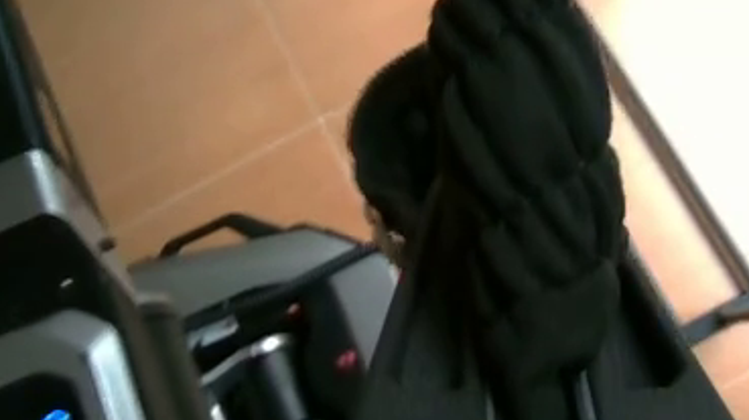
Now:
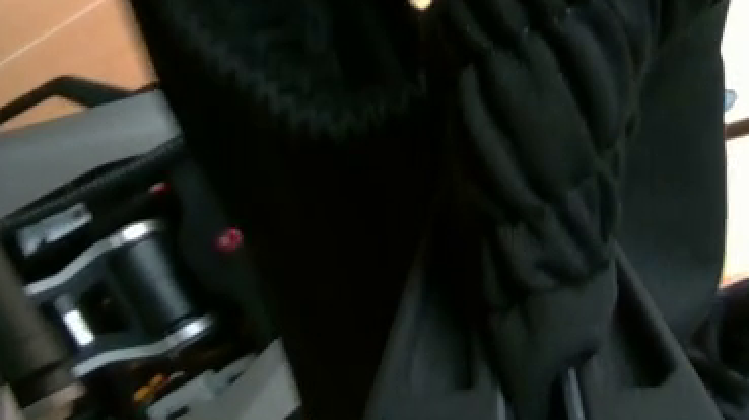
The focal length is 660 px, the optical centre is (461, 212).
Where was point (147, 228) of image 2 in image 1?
[279, 341]
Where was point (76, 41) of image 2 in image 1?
[245, 179]
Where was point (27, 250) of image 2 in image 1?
[186, 350]
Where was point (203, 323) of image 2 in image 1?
out of view
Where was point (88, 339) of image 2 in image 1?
out of view
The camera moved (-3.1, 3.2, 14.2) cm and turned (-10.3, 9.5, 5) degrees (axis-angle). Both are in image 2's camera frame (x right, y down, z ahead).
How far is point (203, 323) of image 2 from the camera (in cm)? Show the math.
In image 1: out of view, so can't triangulate
Estimated depth ≈ 90.5 cm
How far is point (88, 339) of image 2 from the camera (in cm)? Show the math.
In image 1: out of view, so can't triangulate
Estimated depth ≈ 83.2 cm
